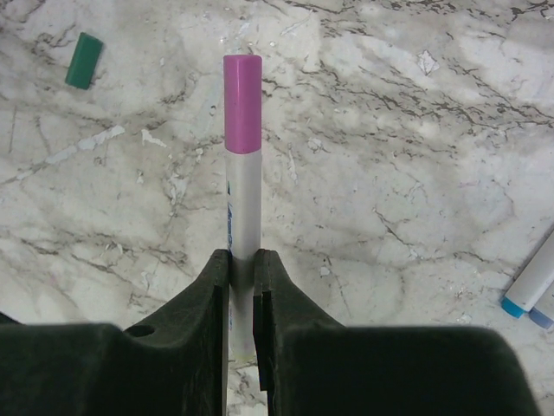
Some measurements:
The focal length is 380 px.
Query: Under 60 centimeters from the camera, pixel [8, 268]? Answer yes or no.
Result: Yes.
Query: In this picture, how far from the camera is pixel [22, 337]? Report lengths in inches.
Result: 1.3 inches from the camera.
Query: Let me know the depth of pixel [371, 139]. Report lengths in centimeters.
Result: Somewhere near 20.2 centimeters.
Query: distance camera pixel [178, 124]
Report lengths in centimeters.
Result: The depth is 21.9 centimeters.
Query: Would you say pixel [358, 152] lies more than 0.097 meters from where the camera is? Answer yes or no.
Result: Yes.
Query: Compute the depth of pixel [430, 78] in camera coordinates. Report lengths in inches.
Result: 7.5 inches.
